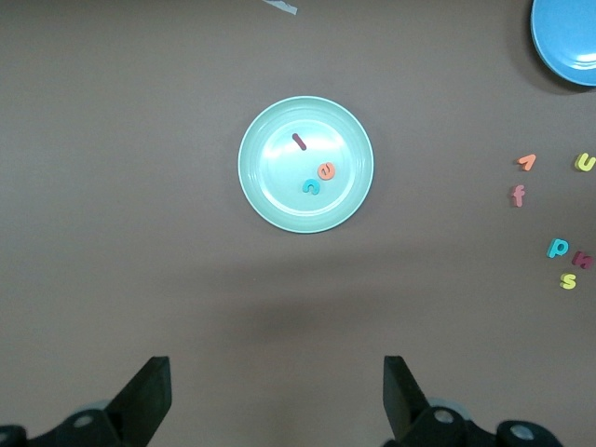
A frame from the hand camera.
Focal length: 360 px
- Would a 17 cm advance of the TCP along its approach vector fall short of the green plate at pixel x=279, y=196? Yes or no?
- Yes
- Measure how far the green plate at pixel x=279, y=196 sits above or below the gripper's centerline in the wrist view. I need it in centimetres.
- 7.6 cm up relative to the gripper axis.
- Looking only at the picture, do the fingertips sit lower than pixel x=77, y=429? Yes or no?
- No.
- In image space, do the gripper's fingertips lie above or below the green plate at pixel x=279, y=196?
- The gripper's fingertips appear below the green plate at pixel x=279, y=196 in the picture.
